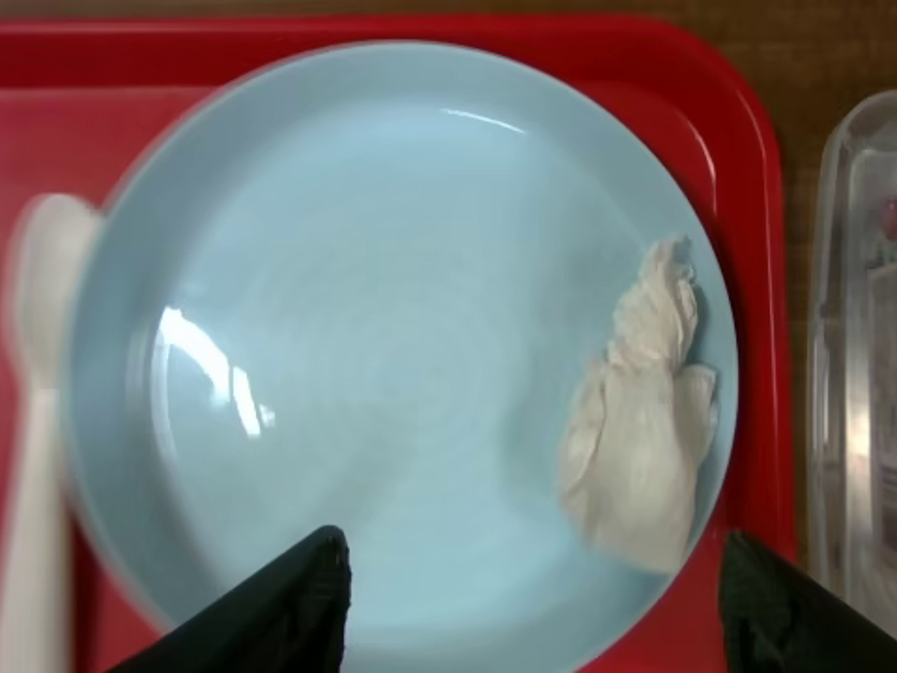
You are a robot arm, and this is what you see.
The left/right displacement of the barcode @ (888, 473) relative to the tool tip is 8.9 cm to the right.
The lateral shift required before the jaws line up with the napkin @ (643, 408) is 3.0 cm to the right.
For the TCP to aim directly at the spoon @ (28, 644), the required in-plane correction is 14.4 cm to the left and 8.0 cm down.
The forward offset of the spoon @ (28, 644) from the gripper's fingertips along the approach axis is 4.6 cm.
